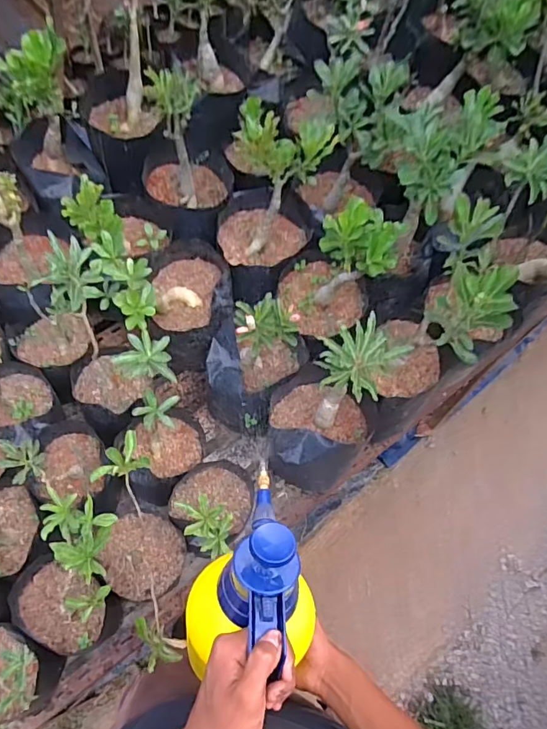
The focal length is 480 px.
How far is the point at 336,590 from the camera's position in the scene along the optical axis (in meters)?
1.429

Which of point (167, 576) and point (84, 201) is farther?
point (84, 201)

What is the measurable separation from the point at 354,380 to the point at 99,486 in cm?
48.8

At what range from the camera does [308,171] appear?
98.4 centimetres

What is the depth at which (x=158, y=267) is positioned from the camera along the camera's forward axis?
42.19 inches

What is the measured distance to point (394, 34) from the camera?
138.9cm

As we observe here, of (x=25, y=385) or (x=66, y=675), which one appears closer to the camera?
(x=66, y=675)

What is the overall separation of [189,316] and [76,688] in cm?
76.2

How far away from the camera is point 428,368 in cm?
104.6

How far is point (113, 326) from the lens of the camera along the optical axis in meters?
1.131

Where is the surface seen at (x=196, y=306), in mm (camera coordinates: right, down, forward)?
(-170, -98, 1049)

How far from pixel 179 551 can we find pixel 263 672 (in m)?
0.533

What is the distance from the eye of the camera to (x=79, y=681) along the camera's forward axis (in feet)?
2.433

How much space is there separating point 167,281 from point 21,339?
319 mm

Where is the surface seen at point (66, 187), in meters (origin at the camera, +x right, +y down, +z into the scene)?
(-0.452, -0.351, 1.108)

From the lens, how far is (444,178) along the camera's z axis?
3.138 ft

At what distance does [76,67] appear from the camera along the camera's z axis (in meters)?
2.219

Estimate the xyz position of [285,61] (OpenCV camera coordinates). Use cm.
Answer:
(0.3, -67.3, 139.4)

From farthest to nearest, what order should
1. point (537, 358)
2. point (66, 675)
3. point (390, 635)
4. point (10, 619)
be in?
point (537, 358) → point (390, 635) → point (66, 675) → point (10, 619)

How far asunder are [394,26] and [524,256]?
0.599 m

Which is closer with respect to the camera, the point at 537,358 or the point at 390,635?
the point at 390,635

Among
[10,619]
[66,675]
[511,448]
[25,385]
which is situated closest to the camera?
[10,619]

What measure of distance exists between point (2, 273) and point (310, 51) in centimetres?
93.3
